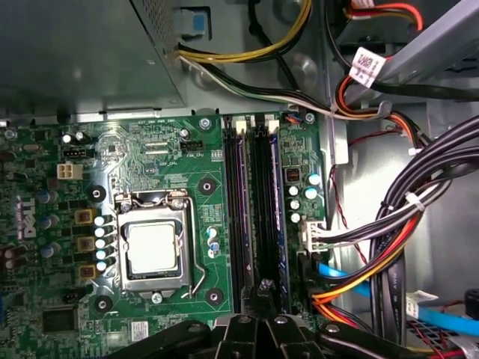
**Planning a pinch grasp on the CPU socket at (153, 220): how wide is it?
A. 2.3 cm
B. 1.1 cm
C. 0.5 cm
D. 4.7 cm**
D

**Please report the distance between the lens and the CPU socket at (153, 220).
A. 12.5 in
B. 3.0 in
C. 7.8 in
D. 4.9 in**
C

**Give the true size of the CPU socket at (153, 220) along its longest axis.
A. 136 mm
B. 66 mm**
B

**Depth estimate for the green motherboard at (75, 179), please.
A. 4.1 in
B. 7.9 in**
B

